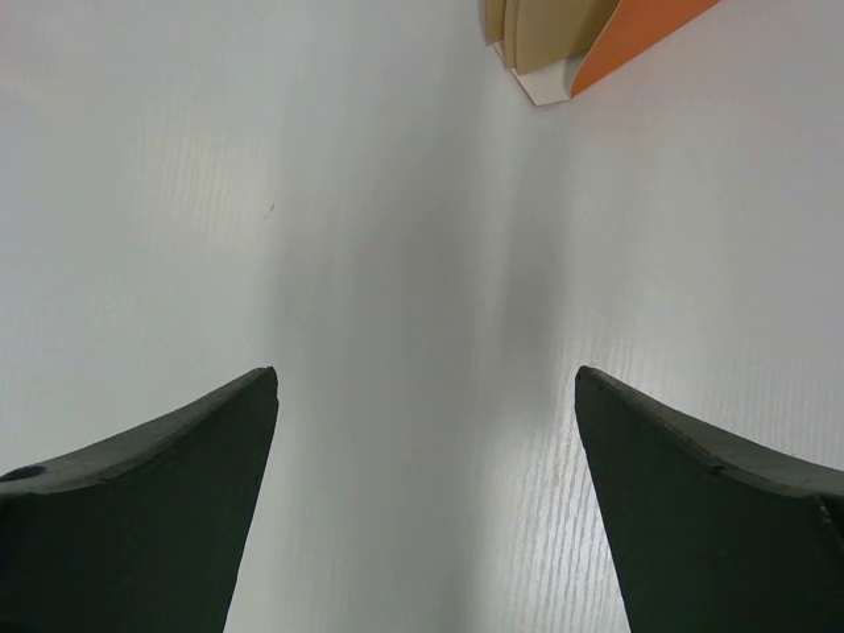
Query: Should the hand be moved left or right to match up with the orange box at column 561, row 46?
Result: right
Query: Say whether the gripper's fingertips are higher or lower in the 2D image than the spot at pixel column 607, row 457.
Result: higher
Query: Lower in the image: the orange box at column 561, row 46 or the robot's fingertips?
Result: the robot's fingertips
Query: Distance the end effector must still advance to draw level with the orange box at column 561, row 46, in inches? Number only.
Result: 7.2
